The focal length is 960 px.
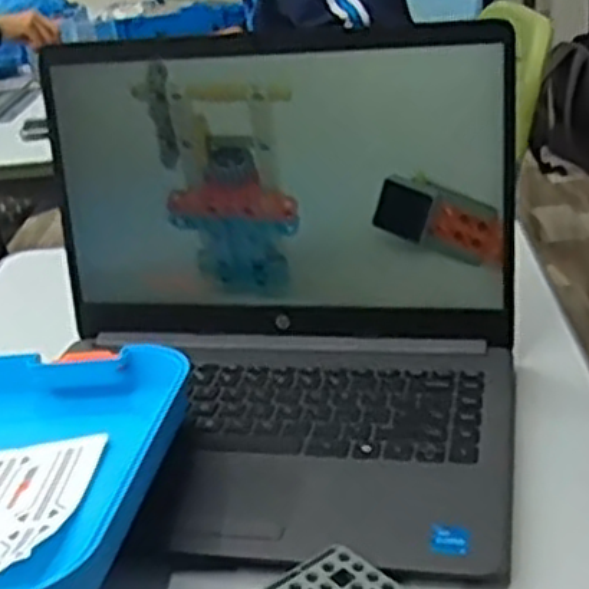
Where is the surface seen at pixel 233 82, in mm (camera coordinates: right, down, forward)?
(-40, -139, 631)

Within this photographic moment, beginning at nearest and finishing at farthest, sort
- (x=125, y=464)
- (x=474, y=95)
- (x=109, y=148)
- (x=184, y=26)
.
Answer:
(x=125, y=464)
(x=474, y=95)
(x=109, y=148)
(x=184, y=26)

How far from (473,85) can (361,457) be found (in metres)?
0.236

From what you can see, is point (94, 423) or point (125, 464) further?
point (94, 423)

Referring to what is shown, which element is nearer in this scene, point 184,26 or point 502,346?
point 502,346

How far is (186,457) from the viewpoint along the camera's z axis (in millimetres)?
562

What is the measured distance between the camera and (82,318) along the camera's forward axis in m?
0.714

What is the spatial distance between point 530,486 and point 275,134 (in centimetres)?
28.0

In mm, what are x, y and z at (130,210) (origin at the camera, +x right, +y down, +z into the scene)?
(-116, -59, 680)

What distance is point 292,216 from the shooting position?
0.656 meters

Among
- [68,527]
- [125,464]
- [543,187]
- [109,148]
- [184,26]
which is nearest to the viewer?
[68,527]

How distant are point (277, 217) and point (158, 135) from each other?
9.8 centimetres

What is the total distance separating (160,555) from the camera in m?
0.496

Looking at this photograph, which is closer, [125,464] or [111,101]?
[125,464]

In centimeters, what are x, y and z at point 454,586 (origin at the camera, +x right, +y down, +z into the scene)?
(7.7, 14.1, 46.4)

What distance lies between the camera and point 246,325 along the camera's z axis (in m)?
0.690

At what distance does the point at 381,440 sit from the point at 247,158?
0.697 ft

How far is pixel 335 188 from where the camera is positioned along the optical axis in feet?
2.108

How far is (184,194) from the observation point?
66.6 cm

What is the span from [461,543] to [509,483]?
0.059 meters

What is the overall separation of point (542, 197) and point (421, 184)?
2.043 metres

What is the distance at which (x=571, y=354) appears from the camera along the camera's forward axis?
65.3 centimetres

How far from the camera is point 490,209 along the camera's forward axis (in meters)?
0.621
